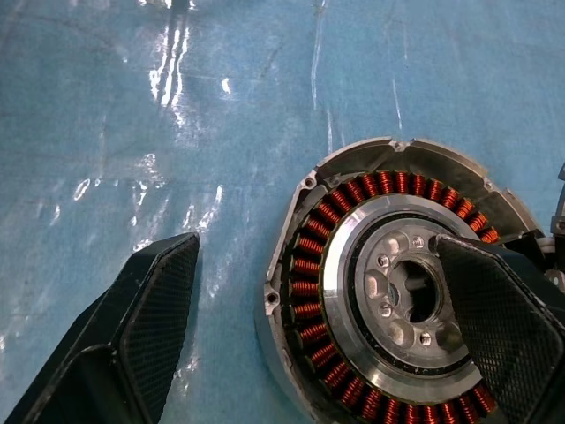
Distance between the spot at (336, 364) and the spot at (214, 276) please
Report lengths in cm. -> 4.7 cm
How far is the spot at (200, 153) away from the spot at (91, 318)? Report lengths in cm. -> 7.6 cm
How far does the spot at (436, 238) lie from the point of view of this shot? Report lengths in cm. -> 10.3 cm
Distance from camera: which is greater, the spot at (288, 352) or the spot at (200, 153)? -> the spot at (200, 153)
